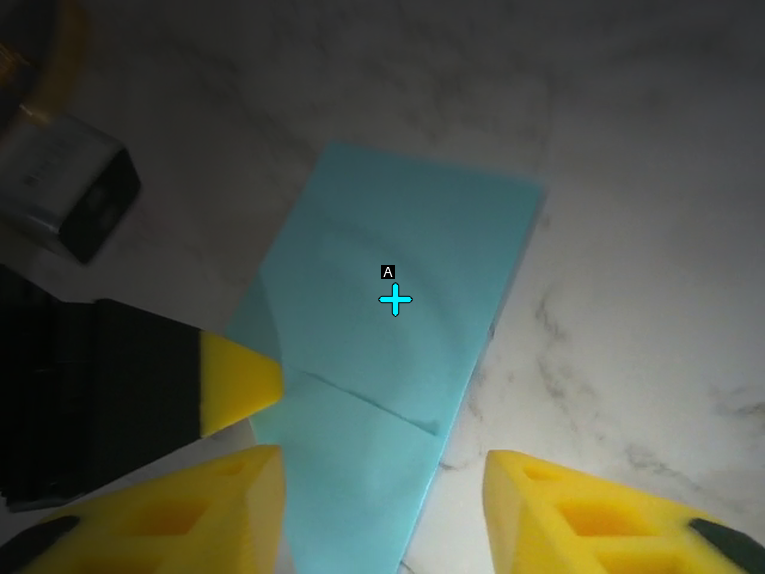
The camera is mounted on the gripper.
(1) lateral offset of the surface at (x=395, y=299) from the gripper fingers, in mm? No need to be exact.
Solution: Right 3 mm.
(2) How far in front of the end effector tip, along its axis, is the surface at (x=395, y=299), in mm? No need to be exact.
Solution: 101 mm.
